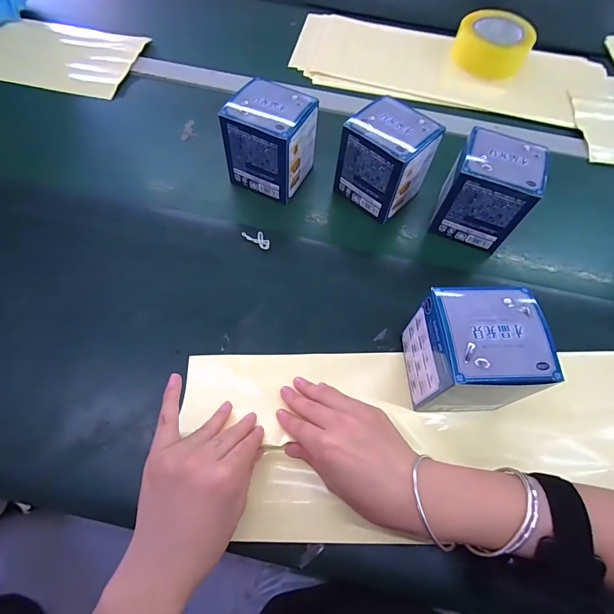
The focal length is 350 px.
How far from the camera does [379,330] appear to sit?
1.192ft

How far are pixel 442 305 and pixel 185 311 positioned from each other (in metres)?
0.246

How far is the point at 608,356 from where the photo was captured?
1.121ft

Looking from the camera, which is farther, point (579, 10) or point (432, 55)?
point (579, 10)

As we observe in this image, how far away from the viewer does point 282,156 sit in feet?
1.234

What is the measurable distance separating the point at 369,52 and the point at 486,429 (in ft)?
1.888

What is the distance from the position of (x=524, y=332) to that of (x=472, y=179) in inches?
6.70

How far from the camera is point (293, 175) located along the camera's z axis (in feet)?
1.344

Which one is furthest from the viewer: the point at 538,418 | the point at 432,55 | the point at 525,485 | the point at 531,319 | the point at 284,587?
the point at 432,55

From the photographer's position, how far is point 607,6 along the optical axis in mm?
952

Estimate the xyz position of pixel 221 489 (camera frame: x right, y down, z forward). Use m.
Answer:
(-0.054, 0.115, 0.221)

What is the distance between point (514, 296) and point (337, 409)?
0.546 ft

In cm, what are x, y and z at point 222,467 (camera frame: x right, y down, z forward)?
(-5.5, 10.3, 22.6)

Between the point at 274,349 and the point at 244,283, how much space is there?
8.1cm

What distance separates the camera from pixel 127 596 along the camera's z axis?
0.211 meters

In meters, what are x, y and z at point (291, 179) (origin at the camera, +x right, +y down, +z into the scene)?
(-0.018, -0.150, 0.412)

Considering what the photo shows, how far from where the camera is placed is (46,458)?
28.9 cm

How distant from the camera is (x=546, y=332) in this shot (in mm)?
261

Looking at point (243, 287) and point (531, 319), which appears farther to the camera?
point (243, 287)

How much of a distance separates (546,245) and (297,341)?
0.464m

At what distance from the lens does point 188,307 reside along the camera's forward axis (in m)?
0.362

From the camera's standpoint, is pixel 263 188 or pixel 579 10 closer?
pixel 263 188

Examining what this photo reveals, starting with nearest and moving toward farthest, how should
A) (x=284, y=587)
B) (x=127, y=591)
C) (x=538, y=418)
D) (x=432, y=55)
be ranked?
(x=127, y=591) → (x=538, y=418) → (x=284, y=587) → (x=432, y=55)
